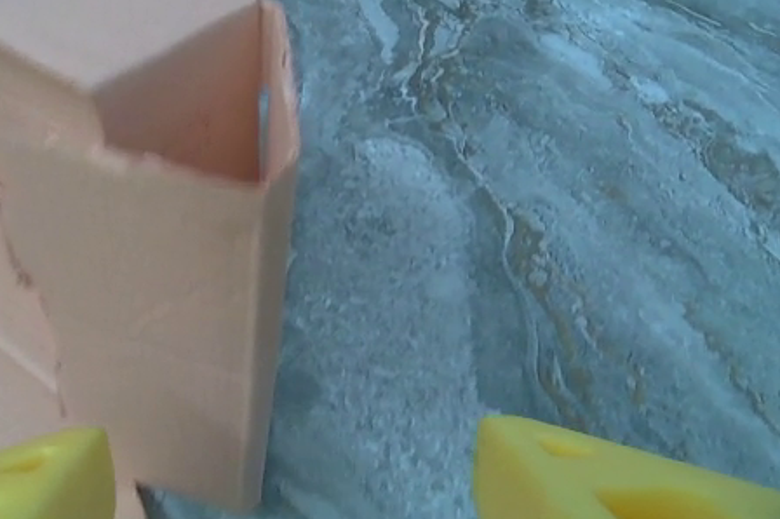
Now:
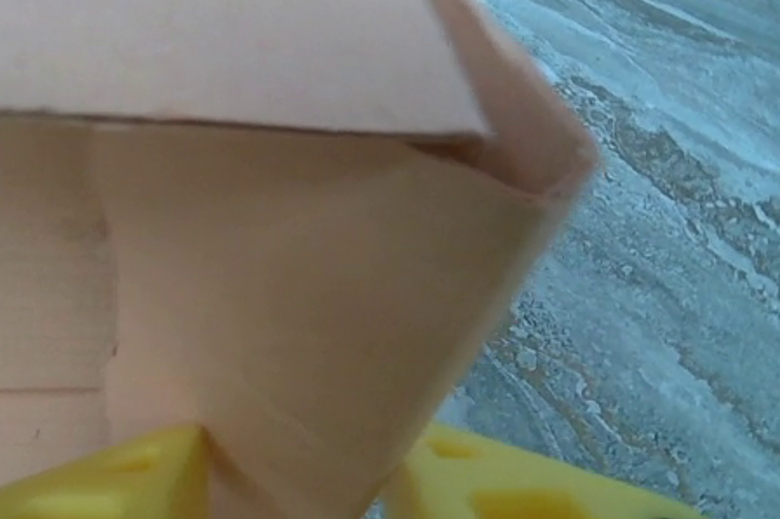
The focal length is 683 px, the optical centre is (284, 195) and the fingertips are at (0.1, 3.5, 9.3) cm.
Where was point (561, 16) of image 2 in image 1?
[699, 52]
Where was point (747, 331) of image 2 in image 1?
[770, 312]
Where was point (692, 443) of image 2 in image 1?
[662, 366]
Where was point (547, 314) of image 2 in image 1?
[570, 255]
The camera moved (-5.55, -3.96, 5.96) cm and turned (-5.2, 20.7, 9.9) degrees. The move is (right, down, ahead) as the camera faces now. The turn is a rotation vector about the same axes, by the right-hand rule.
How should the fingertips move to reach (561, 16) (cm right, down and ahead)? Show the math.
Match in image 1: (699, 52)
Lens distortion: small
Without the rotation = (699, 52) rotated by (5.2, -20.7, -9.9) degrees = (387, -34)
Disparity in x = 387 − 561 = -174 px
Pixels from centre = 387 − 284 = 103 px
Depth = (focal length × move right − pixels from centre × move ahead) / disparity = (683 × (-5.55) − 103 × 5.96) / (-174) = (-3790.65 − 613.88) / (-174) = -4404.53 / (-174) = 25.3 cm
Right of the camera ≈ 10.4 cm
Down from the camera ≈ -6.7 cm
From the fingertips = (right, down, depth) − fingertips = (10.4, -6.7, 25.3) − (0.1, 3.5, 9.3) = (10.3, -10.2, 16.0) cm
Between the fingers? no
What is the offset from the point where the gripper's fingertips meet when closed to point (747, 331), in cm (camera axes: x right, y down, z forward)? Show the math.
Match in image 1: (770, 312)
Lens distortion: small
Without the rotation = (770, 312) rotated by (5.2, -20.7, -9.9) degrees = (468, 183)
Disparity in x = 468 − 747 = -279 px
Pixels from centre = 468 − 284 = 184 px
Depth = (focal length × move right − pixels from centre × move ahead) / disparity = (683 × (-5.55) − 184 × 5.96) / (-279) = (-3790.65 − 1096.64) / (-279) = -4887.29 / (-279) = 17.5 cm
Right of the camera = (x − centre x) × depth / focal length = (747 − 284) × 17.5 / 683 = 11.9 cm
Down from the camera = (y − centre y) × depth / focal length = (331 − 195) × 17.5 / 683 = 3.5 cm
From the fingertips = (right, down, depth) − fingertips = (11.9, 3.5, 17.5) − (0.1, 3.5, 9.3) = (11.8, 0.0, 8.2) cm
Between the fingers? no
